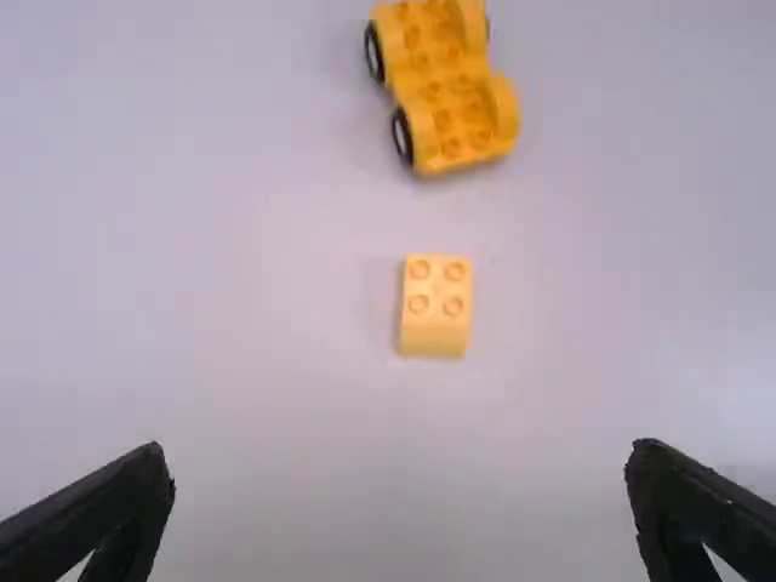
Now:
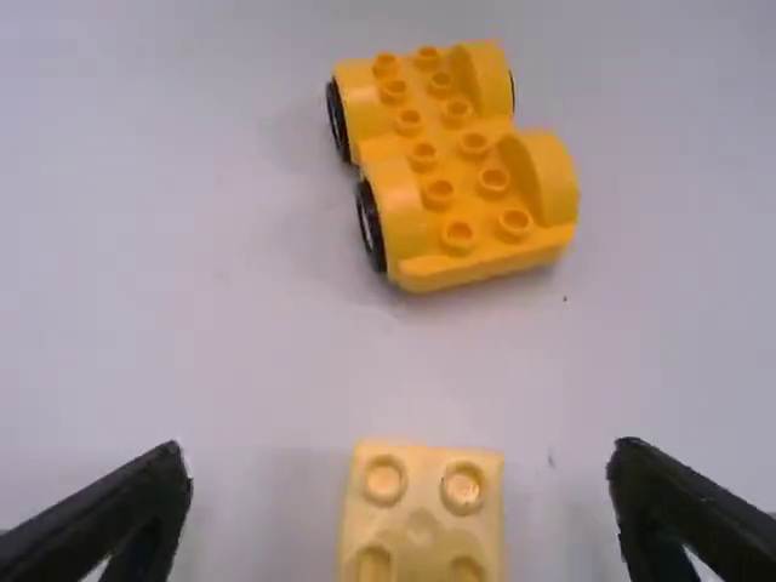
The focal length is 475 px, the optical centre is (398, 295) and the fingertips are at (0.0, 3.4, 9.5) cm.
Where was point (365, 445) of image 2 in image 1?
[412, 256]
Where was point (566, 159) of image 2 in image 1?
[513, 100]
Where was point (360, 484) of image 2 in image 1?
[410, 271]
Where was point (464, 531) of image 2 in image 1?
[456, 288]
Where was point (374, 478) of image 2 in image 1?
[415, 268]
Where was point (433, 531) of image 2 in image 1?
[442, 288]
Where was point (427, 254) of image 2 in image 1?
[436, 157]
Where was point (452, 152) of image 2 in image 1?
[450, 87]
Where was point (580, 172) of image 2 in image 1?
[524, 98]
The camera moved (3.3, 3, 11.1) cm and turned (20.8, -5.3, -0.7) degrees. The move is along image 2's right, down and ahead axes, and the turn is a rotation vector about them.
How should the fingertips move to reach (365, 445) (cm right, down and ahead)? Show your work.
In image 1: (412, 256)
Lens distortion: small
Corrected for the turn = (412, 256) rotated by (-20.8, 5.3, 0.7) degrees = (457, 433)
Parallax in x = 457 - 365 = 92 px
Pixels from centre = 457 - 398 = 59 px
Depth = (focal length · move right - pixels from centre · move ahead) / parallax = (475 · 3.3 - 59 · 11.1) / 92 = (1567.5 - 654.9) / 92 = 912.6 / 92 = 9.9 cm
Right of the camera = (x - centre x) · depth / focal length = (365 - 398) · 9.9 / 475 = -0.7 cm
Down from the camera = (y - centre y) · depth / focal length = (445 - 295) · 9.9 / 475 = 3.1 cm
From the fingertips = (right, down, depth) - fingertips = (-0.7, 3.1, 9.9) - (0.0, 3.4, 9.5) = (-0.7, -0.3, 0.4) cm
Between the fingers? maybe
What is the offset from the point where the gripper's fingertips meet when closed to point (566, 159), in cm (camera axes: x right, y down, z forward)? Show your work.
In image 1: (513, 100)
Lens distortion: small
Corrected for the turn = (513, 100) rotated by (-20.8, 5.3, 0.7) degrees = (552, 282)
Parallax in y = 282 - 159 = 123 px
Pixels from centre = 282 - 295 = -13 px
Depth = (focal length · move down - pixels from centre · move ahead) / parallax = (475 · 3 - (-13) · 11.1) / 123 = (1425 - (-144.3)) / 123 = 1569.3 / 123 = 12.8 cm
Right of the camera = (x - centre x) · depth / focal length = (566 - 398) · 12.8 / 475 = 4.5 cm
Down from the camera = (y - centre y) · depth / focal length = (159 - 295) · 12.8 / 475 = -3.7 cm
From the fingertips = (right, down, depth) - fingertips = (4.5, -3.7, 12.8) - (0.0, 3.4, 9.5) = (4.5, -7.1, 3.3) cm
Between the fingers? no
